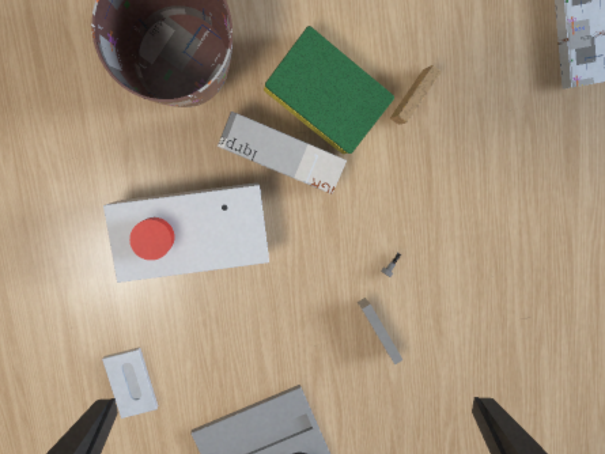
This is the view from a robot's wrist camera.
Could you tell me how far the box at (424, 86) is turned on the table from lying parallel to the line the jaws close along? Roughly 55°
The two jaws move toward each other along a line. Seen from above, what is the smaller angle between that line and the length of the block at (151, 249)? Roughly 6°
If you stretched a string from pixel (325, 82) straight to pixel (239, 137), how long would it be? Roughly 88 millimeters
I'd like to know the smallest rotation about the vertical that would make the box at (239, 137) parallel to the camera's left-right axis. Roughly 23°
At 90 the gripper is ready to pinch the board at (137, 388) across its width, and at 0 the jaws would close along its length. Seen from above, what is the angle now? Roughly 77°
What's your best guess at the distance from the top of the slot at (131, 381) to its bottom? Roughly 4 millimeters
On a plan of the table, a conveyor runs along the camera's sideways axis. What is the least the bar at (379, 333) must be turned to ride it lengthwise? Roughly 60°
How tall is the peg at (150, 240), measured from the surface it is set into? Roughly 19 millimeters
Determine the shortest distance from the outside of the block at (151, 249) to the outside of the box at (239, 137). Roughly 16 millimeters
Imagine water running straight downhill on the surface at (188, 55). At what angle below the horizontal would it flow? Roughly 0°
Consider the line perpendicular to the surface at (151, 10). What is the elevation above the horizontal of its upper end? Roughly 4°
